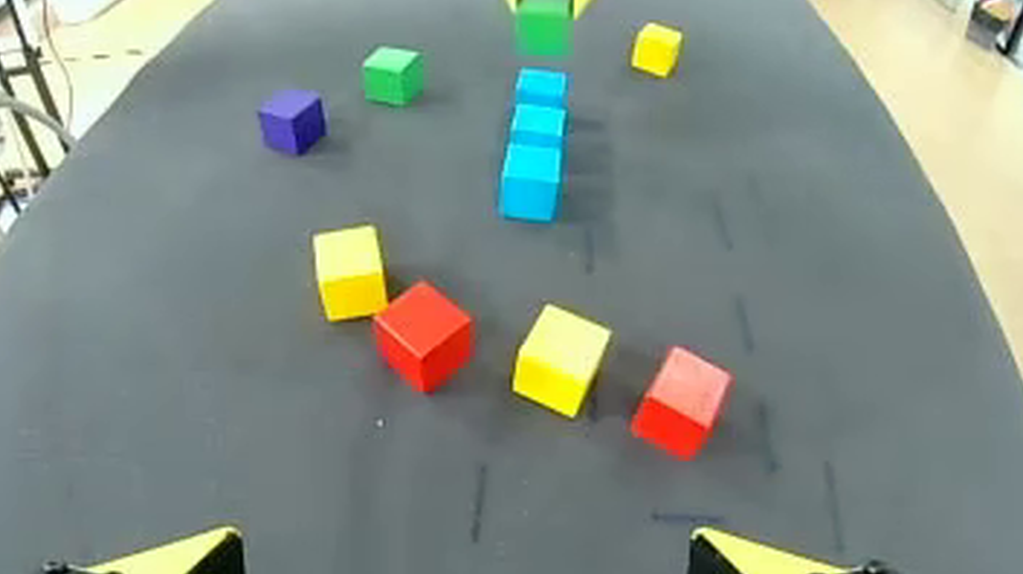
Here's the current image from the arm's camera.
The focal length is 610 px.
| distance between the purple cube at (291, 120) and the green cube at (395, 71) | 8.3 cm. |
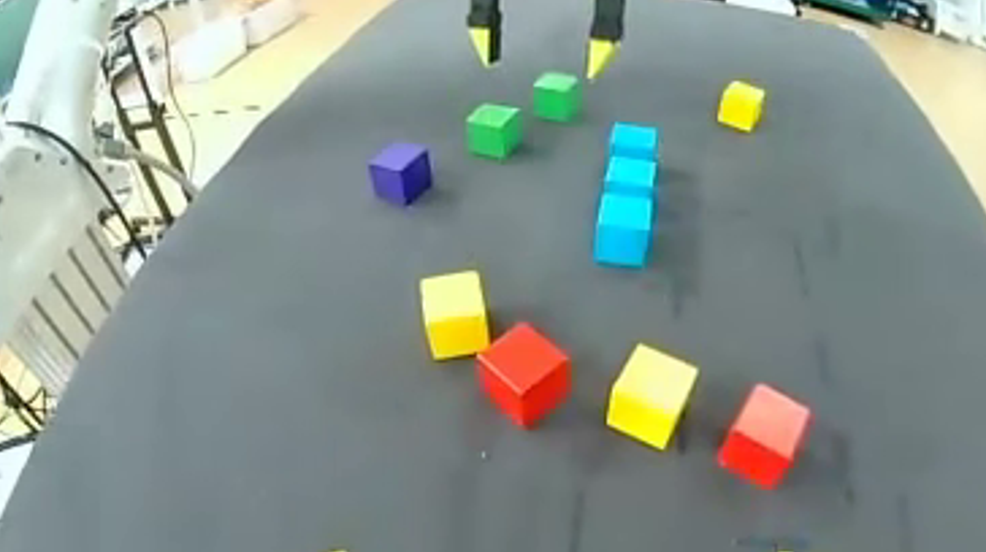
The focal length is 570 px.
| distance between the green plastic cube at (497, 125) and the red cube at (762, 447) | 28.8 cm. |
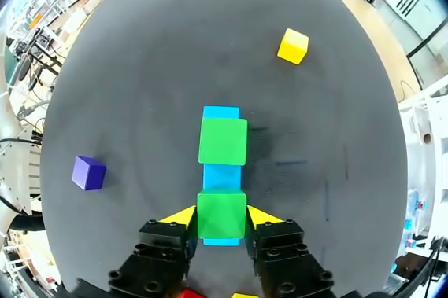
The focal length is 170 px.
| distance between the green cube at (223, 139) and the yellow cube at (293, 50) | 14.8 cm. |
